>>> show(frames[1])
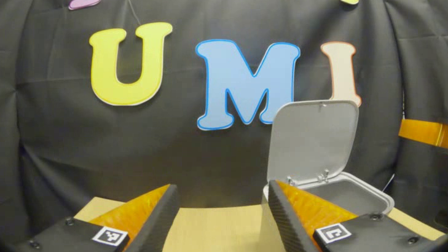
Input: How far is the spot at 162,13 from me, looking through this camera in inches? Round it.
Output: About 23 inches.
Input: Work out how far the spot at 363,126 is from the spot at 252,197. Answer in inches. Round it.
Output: About 23 inches.
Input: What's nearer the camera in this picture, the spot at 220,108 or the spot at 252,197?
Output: The spot at 220,108.
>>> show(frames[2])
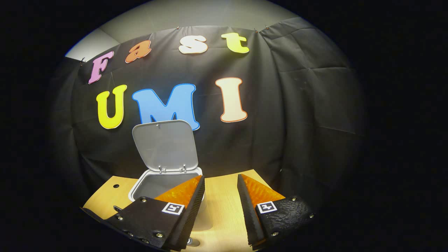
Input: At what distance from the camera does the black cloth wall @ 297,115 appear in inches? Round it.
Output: About 24 inches.
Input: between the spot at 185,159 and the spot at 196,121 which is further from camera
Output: The spot at 196,121.
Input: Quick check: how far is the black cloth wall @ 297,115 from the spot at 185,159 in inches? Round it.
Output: About 28 inches.
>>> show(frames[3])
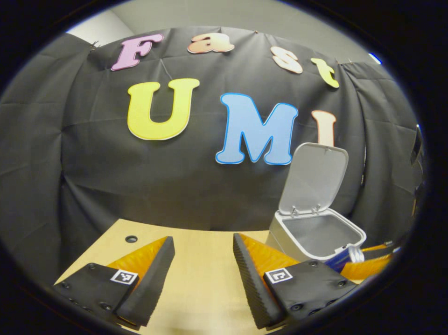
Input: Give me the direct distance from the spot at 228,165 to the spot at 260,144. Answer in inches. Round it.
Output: About 7 inches.
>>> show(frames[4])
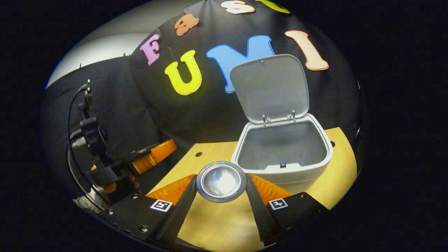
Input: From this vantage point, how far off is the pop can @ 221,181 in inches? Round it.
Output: About 5 inches.
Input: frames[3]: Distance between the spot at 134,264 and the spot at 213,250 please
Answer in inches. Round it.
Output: About 22 inches.
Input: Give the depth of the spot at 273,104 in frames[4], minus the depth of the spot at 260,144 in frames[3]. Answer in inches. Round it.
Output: -13 inches.
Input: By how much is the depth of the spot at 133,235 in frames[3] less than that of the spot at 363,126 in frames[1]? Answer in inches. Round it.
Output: 7 inches.
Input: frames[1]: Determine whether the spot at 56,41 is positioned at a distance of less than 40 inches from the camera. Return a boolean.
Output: True
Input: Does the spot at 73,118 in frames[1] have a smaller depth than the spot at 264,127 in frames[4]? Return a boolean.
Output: False
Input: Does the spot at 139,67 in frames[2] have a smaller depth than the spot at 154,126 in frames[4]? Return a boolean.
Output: True
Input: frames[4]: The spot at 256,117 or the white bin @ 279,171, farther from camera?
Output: The spot at 256,117.
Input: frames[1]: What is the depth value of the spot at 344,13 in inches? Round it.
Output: About 25 inches.
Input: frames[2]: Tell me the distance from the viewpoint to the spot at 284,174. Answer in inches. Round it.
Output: About 28 inches.
